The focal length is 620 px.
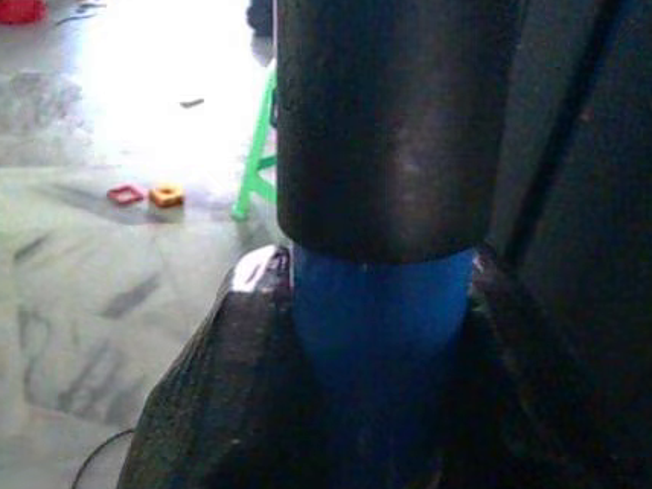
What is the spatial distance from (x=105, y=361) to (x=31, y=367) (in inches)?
4.83

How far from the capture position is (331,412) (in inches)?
2.81

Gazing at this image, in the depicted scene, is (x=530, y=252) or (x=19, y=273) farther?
(x=19, y=273)

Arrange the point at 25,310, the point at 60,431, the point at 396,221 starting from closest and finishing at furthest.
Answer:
the point at 396,221, the point at 60,431, the point at 25,310

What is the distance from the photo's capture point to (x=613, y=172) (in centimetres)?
46.1

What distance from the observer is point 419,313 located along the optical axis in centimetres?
6.4

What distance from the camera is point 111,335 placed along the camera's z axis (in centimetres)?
113.9

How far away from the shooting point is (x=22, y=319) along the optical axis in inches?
44.86

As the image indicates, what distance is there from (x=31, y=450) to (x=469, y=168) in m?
1.032

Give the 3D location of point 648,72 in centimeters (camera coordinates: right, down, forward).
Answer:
(21.6, -11.6, 42.3)

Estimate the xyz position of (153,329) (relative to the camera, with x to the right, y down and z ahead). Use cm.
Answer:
(-32.8, 16.0, 116.9)

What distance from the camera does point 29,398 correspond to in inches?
39.35

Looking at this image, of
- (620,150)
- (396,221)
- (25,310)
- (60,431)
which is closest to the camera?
(396,221)

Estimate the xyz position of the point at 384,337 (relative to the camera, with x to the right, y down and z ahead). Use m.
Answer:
(0.006, 0.010, 0.065)

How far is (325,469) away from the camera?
0.248 ft

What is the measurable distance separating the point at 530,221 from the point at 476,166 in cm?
47.3

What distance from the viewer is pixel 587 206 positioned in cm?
48.0

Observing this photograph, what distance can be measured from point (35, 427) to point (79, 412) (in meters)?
0.068

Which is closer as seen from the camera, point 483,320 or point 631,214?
point 483,320

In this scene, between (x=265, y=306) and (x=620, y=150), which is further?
(x=620, y=150)

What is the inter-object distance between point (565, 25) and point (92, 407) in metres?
0.898

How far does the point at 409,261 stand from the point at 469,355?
18mm

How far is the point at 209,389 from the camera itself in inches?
2.37
